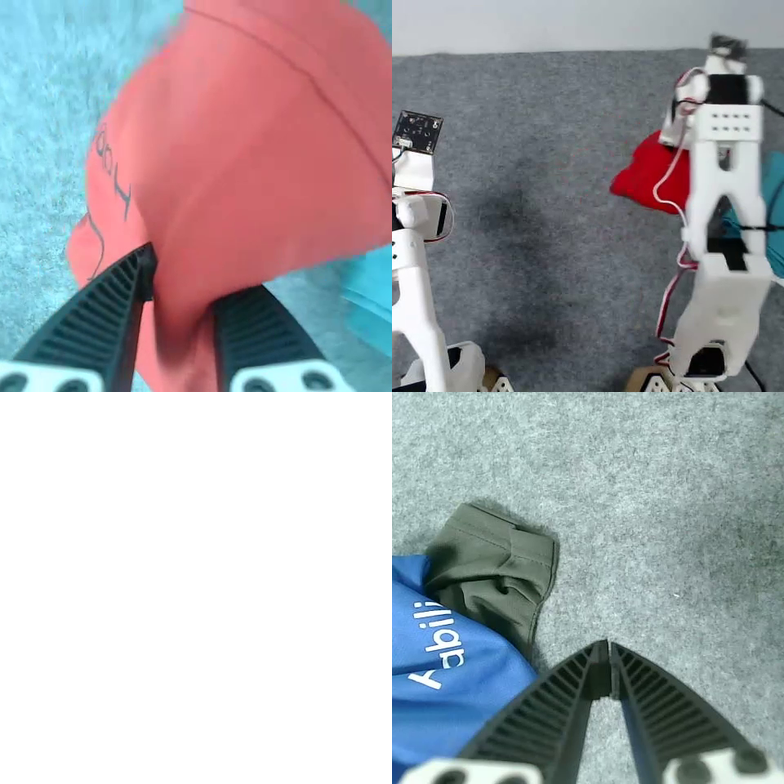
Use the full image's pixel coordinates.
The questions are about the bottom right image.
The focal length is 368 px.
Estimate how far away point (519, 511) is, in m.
0.242
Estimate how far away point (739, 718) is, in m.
0.210
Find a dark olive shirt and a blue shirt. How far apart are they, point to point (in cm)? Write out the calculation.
Dark olive shirt: pixel (496, 567), depth ≈ 22.4 cm
Blue shirt: pixel (436, 695), depth ≈ 20.2 cm
Difference across the image ≈ 7.6 cm
Depth difference = 22.4 − 20.2 = 2.2 cm
Total distance = √(difference across the image² + depth difference²) = √(7.6² + 2.2²) = 7.9 cm
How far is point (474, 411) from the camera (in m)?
0.254
